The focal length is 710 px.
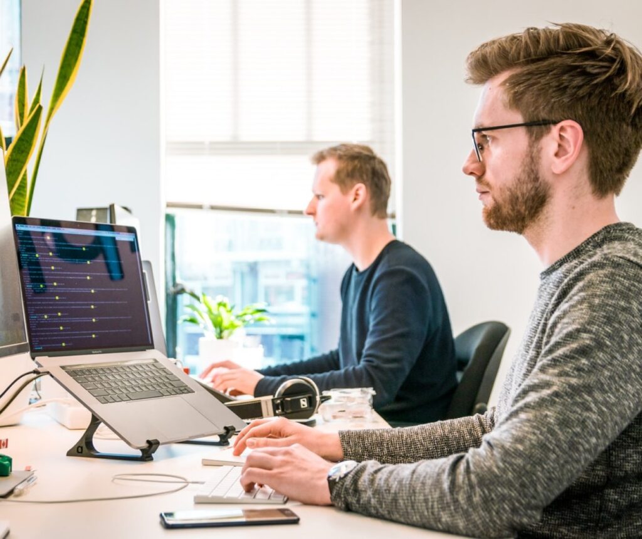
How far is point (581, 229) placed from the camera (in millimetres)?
1083

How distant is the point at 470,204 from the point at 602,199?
88.7 inches

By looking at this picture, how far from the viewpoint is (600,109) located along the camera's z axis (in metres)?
1.10

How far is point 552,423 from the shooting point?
83 cm

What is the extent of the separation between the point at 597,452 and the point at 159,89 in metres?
2.97

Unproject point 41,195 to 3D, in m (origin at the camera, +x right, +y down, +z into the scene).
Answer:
(-1.32, -0.35, 3.38)

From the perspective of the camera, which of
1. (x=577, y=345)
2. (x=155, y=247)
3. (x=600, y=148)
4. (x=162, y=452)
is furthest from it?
(x=155, y=247)

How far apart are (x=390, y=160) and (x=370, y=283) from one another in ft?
3.76

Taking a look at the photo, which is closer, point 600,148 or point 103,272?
point 600,148

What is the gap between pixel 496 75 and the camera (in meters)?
1.21

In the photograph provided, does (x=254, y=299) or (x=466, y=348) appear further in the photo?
(x=254, y=299)

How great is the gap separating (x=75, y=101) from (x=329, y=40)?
4.09ft

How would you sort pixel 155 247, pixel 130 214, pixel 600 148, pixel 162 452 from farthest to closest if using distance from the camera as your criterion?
1. pixel 155 247
2. pixel 130 214
3. pixel 162 452
4. pixel 600 148

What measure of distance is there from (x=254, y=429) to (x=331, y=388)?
0.82 meters

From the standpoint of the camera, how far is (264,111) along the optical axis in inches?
136

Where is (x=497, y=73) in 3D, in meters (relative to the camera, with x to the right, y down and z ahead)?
(0.30, -0.33, 1.21)

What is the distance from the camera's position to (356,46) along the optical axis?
3447 millimetres

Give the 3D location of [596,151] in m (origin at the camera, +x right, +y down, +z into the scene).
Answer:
(0.42, -0.18, 1.09)

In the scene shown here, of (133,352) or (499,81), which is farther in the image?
(133,352)

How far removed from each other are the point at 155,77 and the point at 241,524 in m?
2.86

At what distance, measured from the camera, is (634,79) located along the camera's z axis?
110 cm

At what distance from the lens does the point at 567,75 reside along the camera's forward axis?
1118 mm

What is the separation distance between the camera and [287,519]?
906mm
